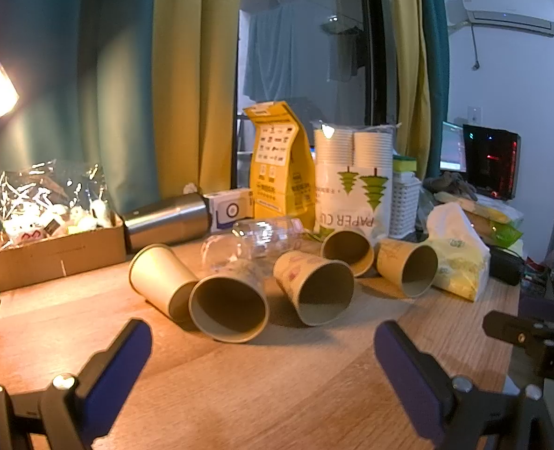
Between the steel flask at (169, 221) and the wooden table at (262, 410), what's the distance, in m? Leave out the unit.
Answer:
0.374
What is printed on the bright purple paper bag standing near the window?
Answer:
The paper bag near the window is yellow, not purple, and it has printed text and small designs on it.
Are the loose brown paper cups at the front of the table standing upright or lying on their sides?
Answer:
The loose brown paper cups are lying on their sides.
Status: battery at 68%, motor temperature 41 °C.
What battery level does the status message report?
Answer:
The status message reports a battery level of 68%.
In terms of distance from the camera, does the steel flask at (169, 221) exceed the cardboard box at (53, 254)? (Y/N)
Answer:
Y
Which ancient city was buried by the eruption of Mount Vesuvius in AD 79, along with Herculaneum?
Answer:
Pompeii
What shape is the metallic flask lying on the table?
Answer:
The metallic flask is shaped like a long cylinder.
